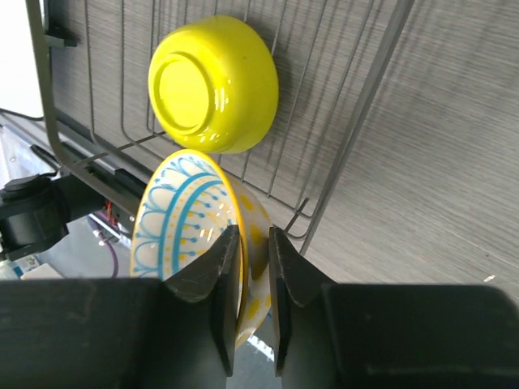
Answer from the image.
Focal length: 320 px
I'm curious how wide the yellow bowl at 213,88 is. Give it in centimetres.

approximately 10.1 centimetres

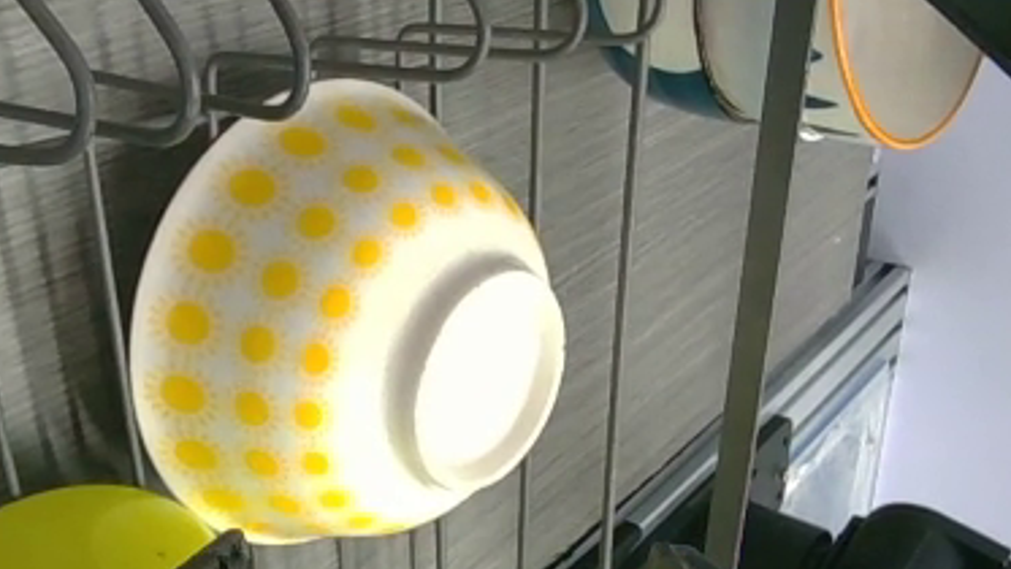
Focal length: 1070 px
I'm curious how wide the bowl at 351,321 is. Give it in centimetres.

approximately 9.9 centimetres

